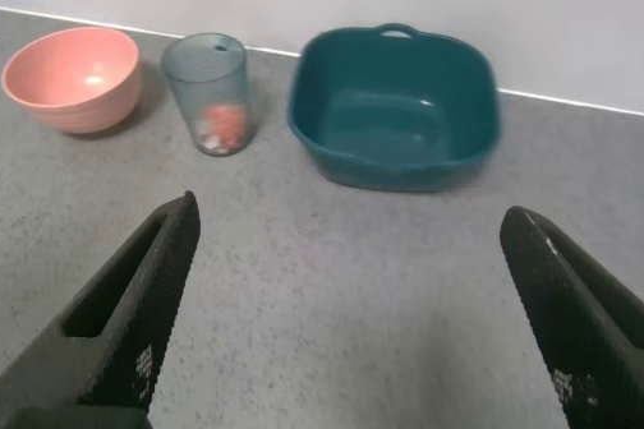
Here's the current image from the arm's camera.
[request] What is the distance between the cup at <207, 93> and the bowl at <72, 78>, measured point to point? No need to be exact. Write numbers in words.
[reply] twenty-three centimetres
[request] How long is the cup at <207, 93> in actual size? No need to be exact. Write numbers in words.
[reply] thirteen centimetres
[request] Grasp planning: width of the cup at <207, 93>? No need to be exact. Write numbers in words.
[reply] seven centimetres
[request] Quick one: depth of the bowl at <72, 78>? No need to be exact. Write numbers in words.
[reply] fifty-one centimetres
[request] Say the depth of the cup at <207, 93>. No need to be exact. Write numbers in words.
[reply] forty centimetres
